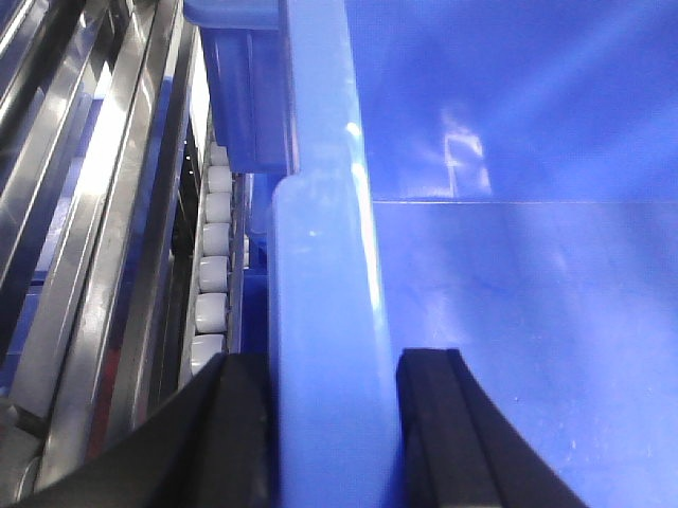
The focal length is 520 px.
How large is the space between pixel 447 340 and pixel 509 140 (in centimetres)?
11.6

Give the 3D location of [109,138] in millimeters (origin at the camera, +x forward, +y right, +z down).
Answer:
(513, -207, -90)

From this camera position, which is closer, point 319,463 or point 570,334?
point 319,463

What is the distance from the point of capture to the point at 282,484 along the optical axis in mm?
81

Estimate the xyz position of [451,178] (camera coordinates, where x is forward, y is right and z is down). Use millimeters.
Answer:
(316, 78, -31)

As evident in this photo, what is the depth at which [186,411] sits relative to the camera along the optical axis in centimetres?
8.5

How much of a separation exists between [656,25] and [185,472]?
0.262 metres

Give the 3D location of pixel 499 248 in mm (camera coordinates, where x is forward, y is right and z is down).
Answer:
(322, 109, 11)

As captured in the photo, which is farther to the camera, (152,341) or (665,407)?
(152,341)

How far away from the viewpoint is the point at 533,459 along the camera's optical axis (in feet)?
0.243

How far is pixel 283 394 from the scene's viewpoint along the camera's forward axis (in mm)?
88

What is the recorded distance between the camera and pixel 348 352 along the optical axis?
0.092 m

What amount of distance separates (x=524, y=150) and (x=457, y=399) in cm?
24.4

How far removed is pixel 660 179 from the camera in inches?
12.75

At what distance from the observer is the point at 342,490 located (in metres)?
0.081

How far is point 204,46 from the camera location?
323 millimetres

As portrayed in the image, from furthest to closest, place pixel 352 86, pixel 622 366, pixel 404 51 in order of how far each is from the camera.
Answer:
pixel 622 366, pixel 404 51, pixel 352 86

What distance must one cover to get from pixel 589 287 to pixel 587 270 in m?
0.011

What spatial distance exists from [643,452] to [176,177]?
41.4cm

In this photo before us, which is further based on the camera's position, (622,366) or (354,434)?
(622,366)

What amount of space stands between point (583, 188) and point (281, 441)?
30.7 centimetres

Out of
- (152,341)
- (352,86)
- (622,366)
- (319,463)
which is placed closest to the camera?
(319,463)

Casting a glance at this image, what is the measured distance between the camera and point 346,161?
119mm
